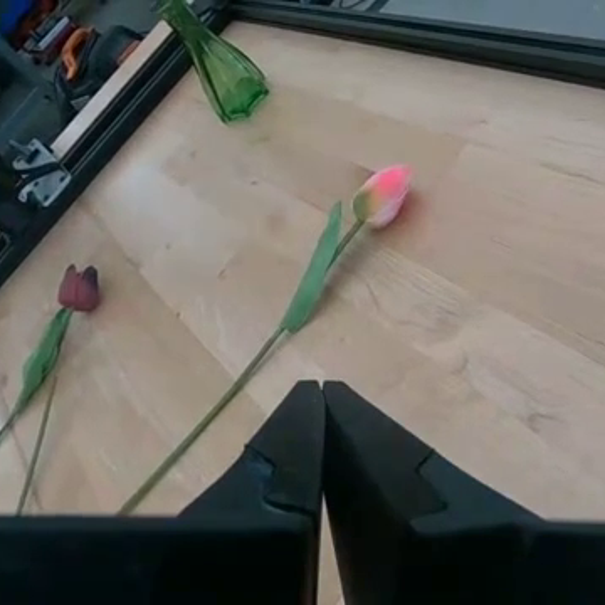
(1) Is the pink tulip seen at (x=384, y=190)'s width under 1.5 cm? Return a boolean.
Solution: False
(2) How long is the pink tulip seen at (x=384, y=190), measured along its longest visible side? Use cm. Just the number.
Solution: 4.4
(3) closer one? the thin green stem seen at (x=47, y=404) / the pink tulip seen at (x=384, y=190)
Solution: pink tulip
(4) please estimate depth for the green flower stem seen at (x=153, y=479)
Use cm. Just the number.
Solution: 39.1
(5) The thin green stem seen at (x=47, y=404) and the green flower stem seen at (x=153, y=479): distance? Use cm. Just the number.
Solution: 16.7
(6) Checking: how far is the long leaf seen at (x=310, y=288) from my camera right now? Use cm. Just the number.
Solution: 39.2
